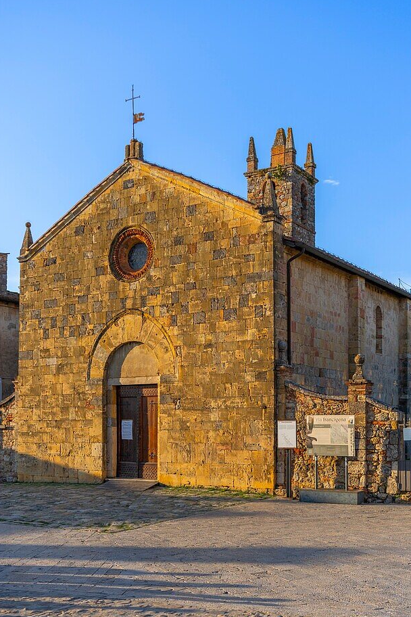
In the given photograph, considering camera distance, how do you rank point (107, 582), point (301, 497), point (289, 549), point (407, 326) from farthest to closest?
point (407, 326) > point (301, 497) > point (289, 549) > point (107, 582)

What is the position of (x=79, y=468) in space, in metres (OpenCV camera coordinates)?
(-3.45, 4.37, 20.88)

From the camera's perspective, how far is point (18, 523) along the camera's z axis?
13.8 meters

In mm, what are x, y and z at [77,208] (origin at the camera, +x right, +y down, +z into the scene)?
(-3682, -2866, 22094)

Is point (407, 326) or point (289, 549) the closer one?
point (289, 549)

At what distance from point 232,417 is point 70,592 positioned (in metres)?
9.96

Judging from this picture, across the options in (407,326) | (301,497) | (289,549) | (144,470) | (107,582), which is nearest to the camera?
(107,582)

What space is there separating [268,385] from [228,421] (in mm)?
1394

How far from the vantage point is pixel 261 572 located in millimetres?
9161

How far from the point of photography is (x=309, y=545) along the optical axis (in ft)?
35.5

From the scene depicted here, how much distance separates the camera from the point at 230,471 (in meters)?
17.9

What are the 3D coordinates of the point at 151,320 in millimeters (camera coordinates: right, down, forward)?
(-1404, 310, 19995)

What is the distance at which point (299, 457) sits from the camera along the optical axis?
16940 millimetres

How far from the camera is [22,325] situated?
22.9m

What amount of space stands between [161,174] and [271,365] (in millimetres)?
6146

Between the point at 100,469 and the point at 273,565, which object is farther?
the point at 100,469

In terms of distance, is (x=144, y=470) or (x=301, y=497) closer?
(x=301, y=497)

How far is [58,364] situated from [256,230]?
24.2 feet

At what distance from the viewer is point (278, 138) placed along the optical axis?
2690 centimetres

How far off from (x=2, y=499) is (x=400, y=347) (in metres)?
13.8

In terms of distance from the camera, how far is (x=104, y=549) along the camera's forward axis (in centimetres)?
1105

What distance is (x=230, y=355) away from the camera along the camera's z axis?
1829cm

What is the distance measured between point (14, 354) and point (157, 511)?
15.0 meters
